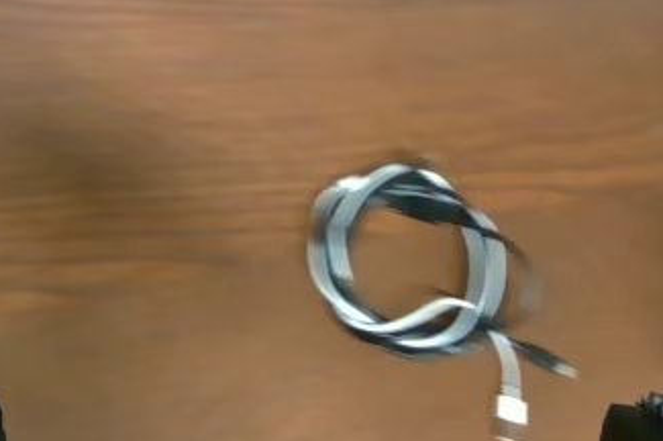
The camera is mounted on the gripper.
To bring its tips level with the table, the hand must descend 0.295m.
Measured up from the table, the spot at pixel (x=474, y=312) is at 0.018m.
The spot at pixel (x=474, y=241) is 0.018m above the table.
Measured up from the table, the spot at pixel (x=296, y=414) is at 0.000m.
